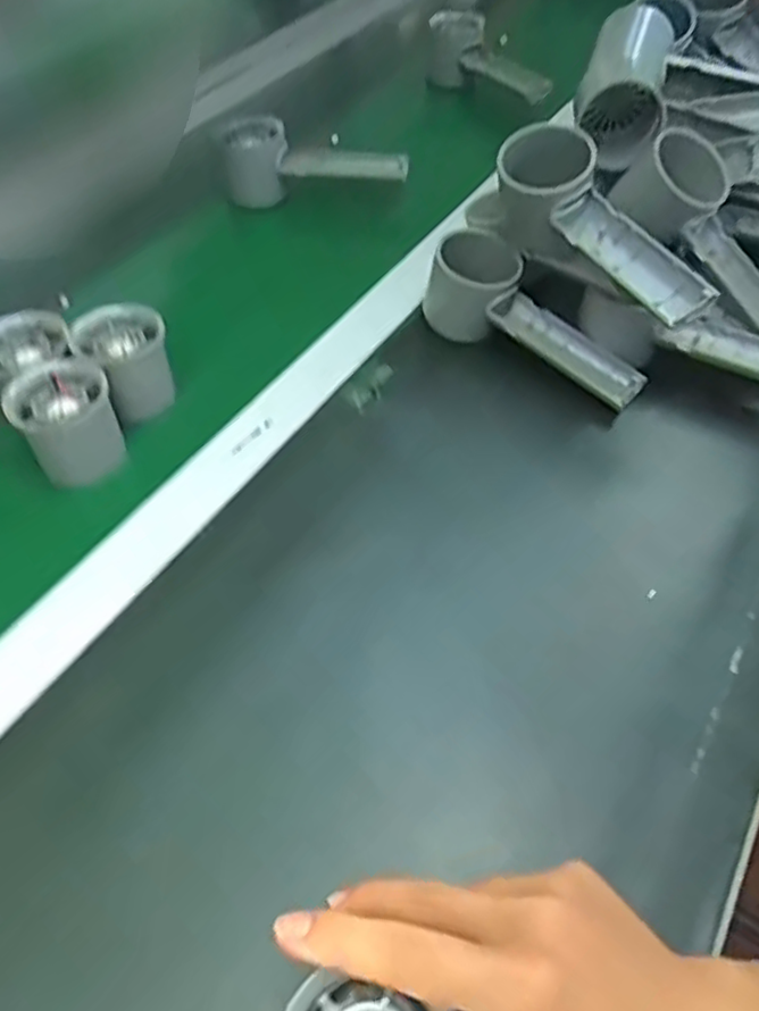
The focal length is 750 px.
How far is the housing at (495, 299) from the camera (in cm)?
50.3
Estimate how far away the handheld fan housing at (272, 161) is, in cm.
64.8
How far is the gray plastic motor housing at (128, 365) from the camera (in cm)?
48.0
